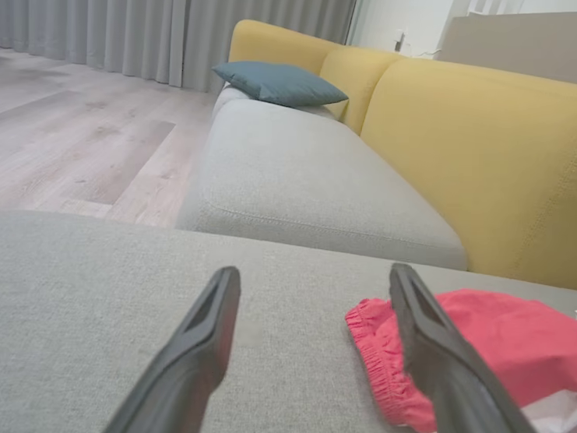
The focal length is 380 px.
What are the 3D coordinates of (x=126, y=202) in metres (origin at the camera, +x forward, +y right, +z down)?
(1.298, -0.534, -0.043)

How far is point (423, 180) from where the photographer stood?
41.37 inches

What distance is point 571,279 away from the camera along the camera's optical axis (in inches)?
27.17

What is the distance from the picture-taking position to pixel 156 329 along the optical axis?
0.30 meters

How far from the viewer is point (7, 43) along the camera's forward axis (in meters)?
3.35

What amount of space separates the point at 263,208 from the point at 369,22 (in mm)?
2771

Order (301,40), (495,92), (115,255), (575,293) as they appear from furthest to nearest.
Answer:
(301,40)
(495,92)
(575,293)
(115,255)

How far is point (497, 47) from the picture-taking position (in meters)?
1.36

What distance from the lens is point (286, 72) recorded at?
71.71 inches

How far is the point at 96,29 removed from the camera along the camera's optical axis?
3373mm

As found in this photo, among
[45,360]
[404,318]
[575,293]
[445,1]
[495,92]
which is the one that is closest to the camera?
[404,318]

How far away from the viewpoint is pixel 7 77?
2.47 m

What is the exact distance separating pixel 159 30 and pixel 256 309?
3670mm

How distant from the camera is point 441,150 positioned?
994 millimetres

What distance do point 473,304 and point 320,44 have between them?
9.189ft

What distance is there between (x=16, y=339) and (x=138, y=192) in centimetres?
119.2

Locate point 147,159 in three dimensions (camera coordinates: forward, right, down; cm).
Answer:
(172.9, -61.5, -24.9)

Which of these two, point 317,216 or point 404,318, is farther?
point 317,216

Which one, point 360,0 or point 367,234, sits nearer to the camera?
point 367,234

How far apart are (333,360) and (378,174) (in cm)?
73.7

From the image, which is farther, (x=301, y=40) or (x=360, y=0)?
(x=360, y=0)

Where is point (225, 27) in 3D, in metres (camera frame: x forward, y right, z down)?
(3.498, -0.550, -1.663)

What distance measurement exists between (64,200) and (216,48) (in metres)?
2.75
